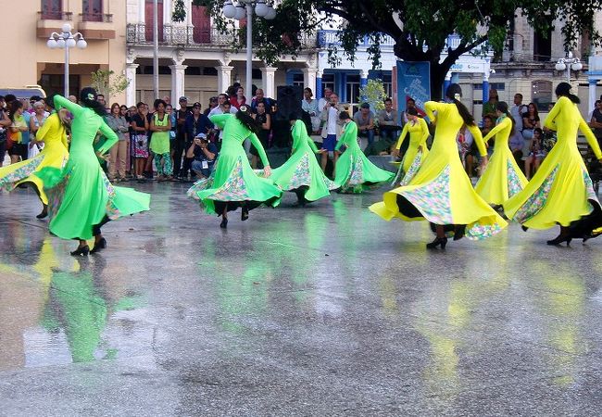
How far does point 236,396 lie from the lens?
19.2ft

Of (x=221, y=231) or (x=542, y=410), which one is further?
(x=221, y=231)

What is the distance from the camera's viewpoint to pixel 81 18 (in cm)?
4747

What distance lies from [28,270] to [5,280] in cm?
57

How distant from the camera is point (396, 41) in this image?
24.4m

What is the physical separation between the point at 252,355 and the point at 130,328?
3.60 feet

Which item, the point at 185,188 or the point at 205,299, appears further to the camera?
the point at 185,188

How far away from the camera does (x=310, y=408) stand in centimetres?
564

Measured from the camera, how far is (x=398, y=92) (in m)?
23.5

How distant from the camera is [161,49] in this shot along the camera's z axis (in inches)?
2019

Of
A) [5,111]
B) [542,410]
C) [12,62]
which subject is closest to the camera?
[542,410]

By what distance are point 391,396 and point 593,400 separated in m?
1.02

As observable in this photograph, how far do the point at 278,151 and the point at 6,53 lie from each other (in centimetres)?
2666

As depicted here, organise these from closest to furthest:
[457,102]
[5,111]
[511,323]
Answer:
1. [511,323]
2. [457,102]
3. [5,111]

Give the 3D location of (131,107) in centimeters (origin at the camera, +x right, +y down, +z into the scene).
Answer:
(-330, -196, 2253)

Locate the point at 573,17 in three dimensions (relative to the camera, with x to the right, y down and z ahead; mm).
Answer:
(5737, -4023, 24266)

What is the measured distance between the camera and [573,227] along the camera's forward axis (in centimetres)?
1195

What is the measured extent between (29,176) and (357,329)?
7.93 m

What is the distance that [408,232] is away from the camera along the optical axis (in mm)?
13141

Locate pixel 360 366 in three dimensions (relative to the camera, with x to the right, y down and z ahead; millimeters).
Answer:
(336, 888, 6488)

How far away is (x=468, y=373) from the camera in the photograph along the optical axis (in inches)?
250

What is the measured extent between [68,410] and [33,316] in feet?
7.90

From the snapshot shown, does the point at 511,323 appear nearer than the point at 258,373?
No
